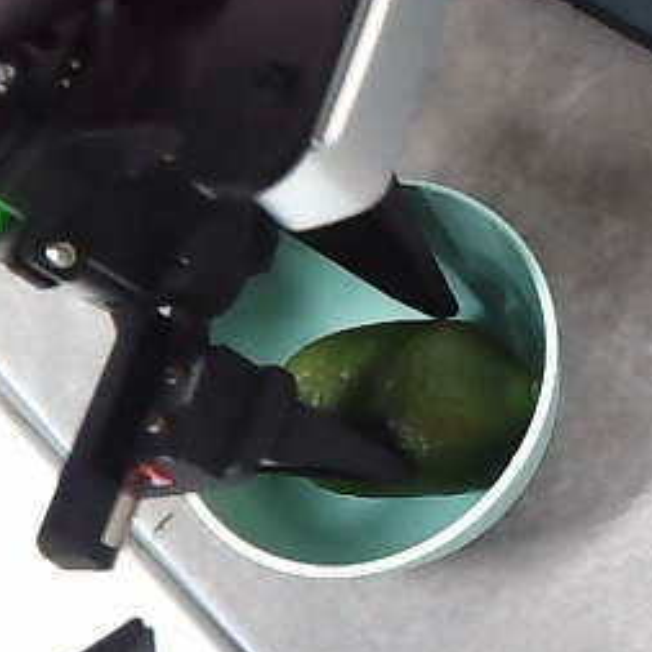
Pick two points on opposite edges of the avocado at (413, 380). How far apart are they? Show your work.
Physical span ~ 5.0 cm
Opposite edges: (411, 320), (419, 492)
Span in the image = sqrt((419 - 411)**2 + (492 - 320)**2) = 172 px
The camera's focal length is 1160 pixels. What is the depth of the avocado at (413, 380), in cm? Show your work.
Depth = focal length * physical span / span in the image = 1160 * 5.0 / 172 = 33.7 cm
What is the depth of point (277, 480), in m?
0.36
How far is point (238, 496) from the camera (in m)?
0.34
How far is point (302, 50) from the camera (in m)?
0.21
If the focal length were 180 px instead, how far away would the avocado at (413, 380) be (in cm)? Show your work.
Depth = focal length * physical span / span in the image = 180 * 5.0 / 172 = 5.2 cm
